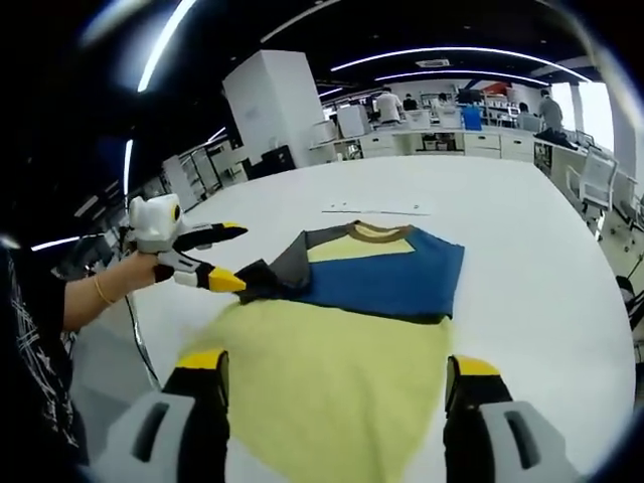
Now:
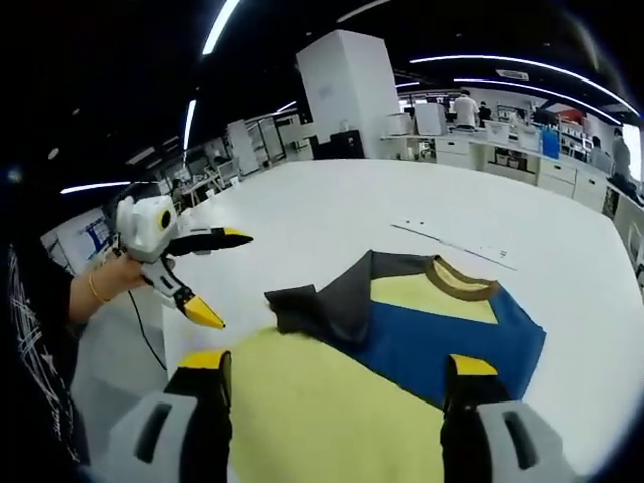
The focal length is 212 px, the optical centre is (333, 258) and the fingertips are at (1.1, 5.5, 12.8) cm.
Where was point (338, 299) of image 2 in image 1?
[283, 266]
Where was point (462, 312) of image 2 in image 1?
[383, 250]
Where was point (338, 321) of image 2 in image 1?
[285, 279]
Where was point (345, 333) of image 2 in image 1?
[292, 285]
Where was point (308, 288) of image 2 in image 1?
[260, 262]
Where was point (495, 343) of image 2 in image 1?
[417, 263]
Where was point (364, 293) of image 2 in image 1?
[303, 259]
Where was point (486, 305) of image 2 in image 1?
[403, 241]
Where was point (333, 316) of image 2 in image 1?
[281, 277]
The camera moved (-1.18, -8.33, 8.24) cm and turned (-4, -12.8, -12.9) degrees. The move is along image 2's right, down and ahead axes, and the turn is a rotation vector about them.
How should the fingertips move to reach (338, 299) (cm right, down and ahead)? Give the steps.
Same point in image 1: (283, 266)
Lens distortion: small
With the camera's turn undone = (283, 266) rotated by (4, 12.8, 12.9) degrees = (332, 245)
Parallax in y = 245 - 299 = -54 px
Pixels from centre = 245 - 258 = -13 px
Depth = (focal length * move down - pixels from centre * move ahead) / parallax = (212 * (-8.33) - (-13) * 8.24) / (-54) = (-1765.96 - (-107.12)) / (-54) = -1658.84 / (-54) = 30.7 cm
Right of the camera ≈ 0.7 cm
Down from the camera ≈ 6.1 cm
From the fingertips = (right, down, depth) - fingertips = (0.7, 6.1, 30.7) - (1.1, 5.5, 12.8) = (-0.4, 0.6, 17.9) cm
Between the fingers? no
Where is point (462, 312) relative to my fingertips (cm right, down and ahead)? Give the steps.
Same point in image 1: (383, 250)
Lens distortion: too large to triangulate
Estimated depth ≈ 24.7 cm
Right of the camera ≈ 17.7 cm
Down from the camera ≈ 7.5 cm
From the fingertips = (right, down, depth) - fingertips = (17.7, 7.5, 24.7) - (1.1, 5.5, 12.8) = (16.6, 2.0, 11.9) cm
Between the fingers? no
